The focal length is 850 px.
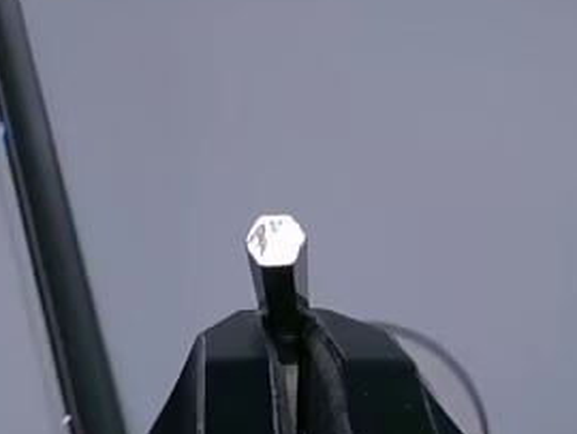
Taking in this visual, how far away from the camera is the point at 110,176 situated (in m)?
0.796

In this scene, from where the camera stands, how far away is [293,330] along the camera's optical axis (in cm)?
9.0

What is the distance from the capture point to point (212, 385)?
7.3cm

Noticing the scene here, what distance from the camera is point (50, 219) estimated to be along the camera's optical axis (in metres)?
0.801

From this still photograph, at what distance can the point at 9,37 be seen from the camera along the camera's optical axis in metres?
0.809

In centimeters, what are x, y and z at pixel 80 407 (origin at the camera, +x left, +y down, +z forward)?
(20.3, 18.6, 79.4)

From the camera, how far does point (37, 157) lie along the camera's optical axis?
80.4cm

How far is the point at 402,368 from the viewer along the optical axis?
0.257 ft

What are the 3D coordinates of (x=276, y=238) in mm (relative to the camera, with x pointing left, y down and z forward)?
(1, 2, 91)

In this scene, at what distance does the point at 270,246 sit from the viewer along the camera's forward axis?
0.089 metres

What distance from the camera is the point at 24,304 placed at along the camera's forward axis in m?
0.811
